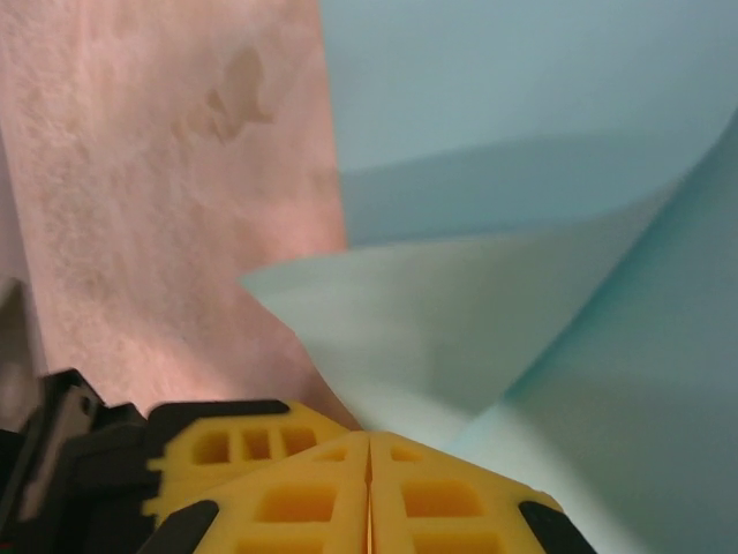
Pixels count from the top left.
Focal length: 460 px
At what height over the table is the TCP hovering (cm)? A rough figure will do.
3 cm
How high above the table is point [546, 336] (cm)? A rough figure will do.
0 cm
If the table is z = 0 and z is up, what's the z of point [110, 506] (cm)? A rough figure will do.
7 cm
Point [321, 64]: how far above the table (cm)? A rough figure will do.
0 cm
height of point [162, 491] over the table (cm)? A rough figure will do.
6 cm
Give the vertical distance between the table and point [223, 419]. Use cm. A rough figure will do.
4 cm
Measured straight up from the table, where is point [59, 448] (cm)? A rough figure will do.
7 cm
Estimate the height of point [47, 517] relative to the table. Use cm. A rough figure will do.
8 cm
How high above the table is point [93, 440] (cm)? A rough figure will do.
7 cm
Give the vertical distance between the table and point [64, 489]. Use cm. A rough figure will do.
8 cm
